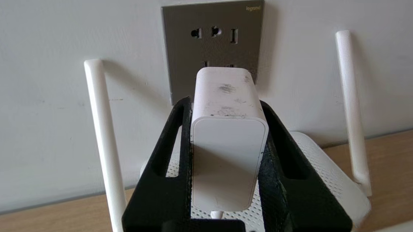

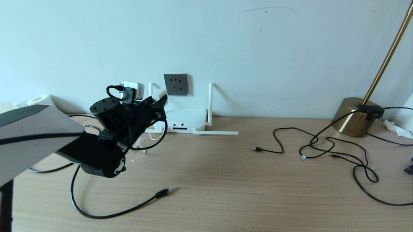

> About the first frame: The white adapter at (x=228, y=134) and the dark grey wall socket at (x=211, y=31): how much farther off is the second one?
0.111 metres
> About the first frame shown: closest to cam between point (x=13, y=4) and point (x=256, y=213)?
point (x=13, y=4)
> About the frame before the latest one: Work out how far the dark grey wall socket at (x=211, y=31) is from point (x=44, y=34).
0.132 metres
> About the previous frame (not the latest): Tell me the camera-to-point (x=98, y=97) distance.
0.195 metres
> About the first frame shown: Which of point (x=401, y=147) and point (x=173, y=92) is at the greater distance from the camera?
point (x=401, y=147)
